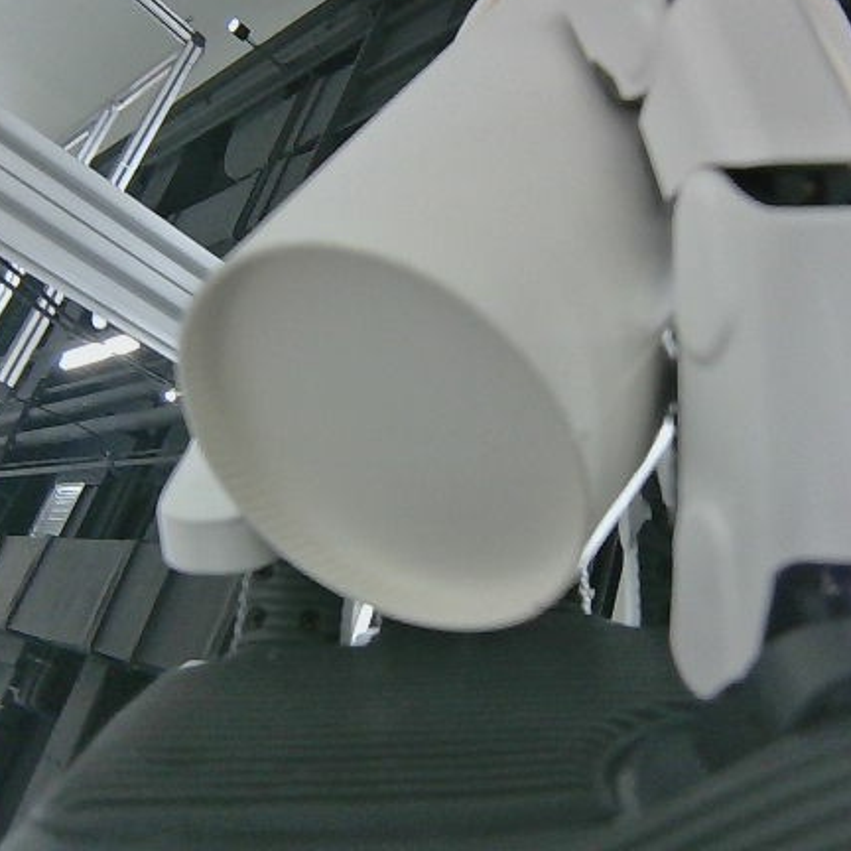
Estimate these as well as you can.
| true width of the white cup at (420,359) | 6.8 centimeters |
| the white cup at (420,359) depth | 9.7 centimeters |
